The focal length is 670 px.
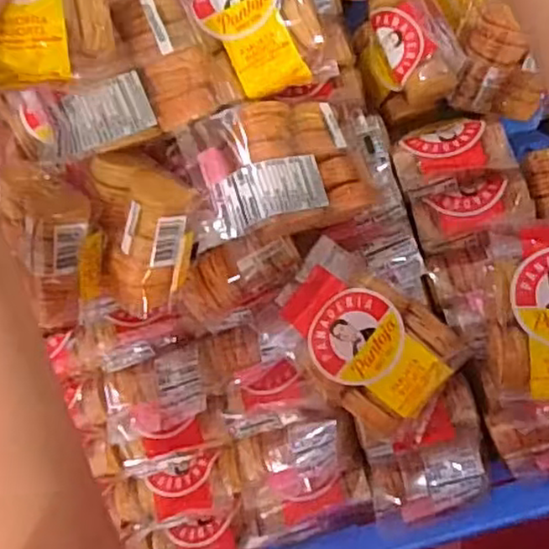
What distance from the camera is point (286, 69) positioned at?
1.418 ft

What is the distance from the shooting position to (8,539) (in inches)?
13.92

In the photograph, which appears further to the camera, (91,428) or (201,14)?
(91,428)

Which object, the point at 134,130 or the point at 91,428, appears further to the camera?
the point at 91,428

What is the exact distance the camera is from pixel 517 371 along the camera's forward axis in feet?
1.445

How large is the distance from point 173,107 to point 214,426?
249mm

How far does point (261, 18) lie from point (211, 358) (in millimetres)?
253

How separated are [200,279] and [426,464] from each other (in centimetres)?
21.1

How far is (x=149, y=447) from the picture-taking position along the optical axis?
1.737 feet

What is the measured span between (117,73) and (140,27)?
0.106 ft

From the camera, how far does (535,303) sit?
1.401 feet

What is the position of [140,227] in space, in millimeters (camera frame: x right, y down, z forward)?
(-83, -31, 421)

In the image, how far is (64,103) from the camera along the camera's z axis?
418 mm

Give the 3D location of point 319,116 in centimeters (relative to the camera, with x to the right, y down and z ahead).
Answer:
(3.1, -11.0, 45.2)

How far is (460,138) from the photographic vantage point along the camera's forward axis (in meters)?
0.477

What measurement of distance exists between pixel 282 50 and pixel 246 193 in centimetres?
9.8

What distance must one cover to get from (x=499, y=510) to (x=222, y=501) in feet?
0.652

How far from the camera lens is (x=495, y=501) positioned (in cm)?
46.4

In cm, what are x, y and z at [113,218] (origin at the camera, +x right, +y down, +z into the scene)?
(-10.6, -3.8, 44.5)

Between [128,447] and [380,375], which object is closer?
[380,375]

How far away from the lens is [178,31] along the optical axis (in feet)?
1.330
